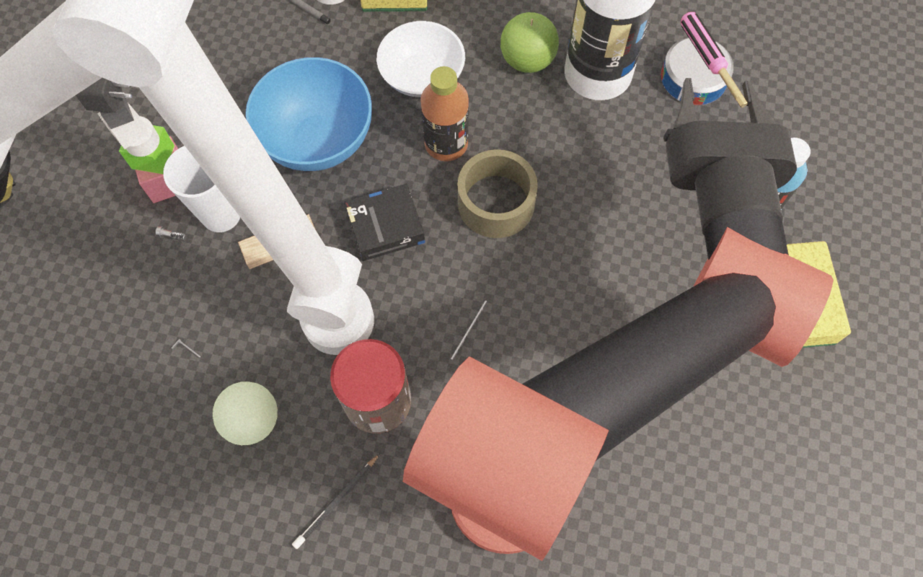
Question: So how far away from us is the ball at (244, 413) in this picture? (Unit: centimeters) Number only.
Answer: 86.7

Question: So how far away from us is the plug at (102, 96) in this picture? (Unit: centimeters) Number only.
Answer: 84.8

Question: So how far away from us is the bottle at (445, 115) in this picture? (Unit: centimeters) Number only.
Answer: 96.2

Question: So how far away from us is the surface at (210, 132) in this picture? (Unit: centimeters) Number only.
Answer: 57.7

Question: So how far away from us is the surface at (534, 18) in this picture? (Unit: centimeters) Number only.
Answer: 104.9

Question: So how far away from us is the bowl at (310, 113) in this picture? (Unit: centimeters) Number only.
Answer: 107.2

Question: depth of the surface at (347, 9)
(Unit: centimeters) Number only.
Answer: 113.9

